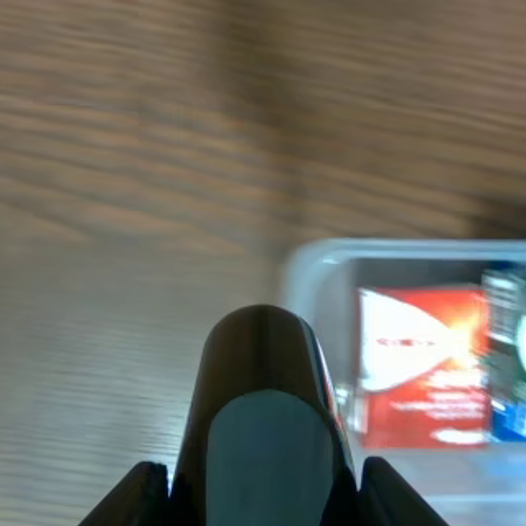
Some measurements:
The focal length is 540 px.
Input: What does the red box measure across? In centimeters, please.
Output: about 6.4 cm
